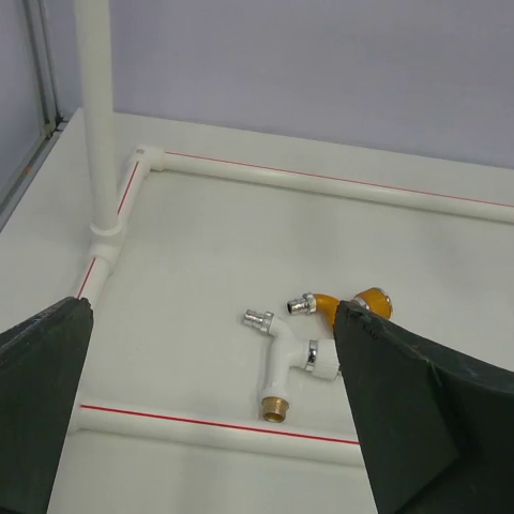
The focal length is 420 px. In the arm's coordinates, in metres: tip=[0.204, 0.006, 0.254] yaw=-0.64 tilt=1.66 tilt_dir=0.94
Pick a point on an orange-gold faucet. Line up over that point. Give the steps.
Orange-gold faucet: pixel (375, 300)
Going straight down, the gripper lands at: (176, 505)
Offset right in the image ≈ 0.199 m
Offset up in the image ≈ 0.191 m
Image right, in the arm's axes = (cos(yaw), sin(yaw)) = (cos(-0.64), sin(-0.64)) = (0.802, -0.597)
Image up, in the arm's axes = (-sin(yaw), cos(yaw)) = (0.597, 0.802)
Move = offset right · image right + offset up · image up = 0.199 · (0.802, -0.597) + 0.191 · (0.597, 0.802) = (0.274, 0.034) m
Goal = tip + move = (0.204, 0.006) + (0.274, 0.034) = (0.478, 0.040) m
Length of the move = √(0.274² + 0.034²) = 0.276 m
Lined up before the move (within 0.02 m)? 0.276 ≥ 0.02, so no
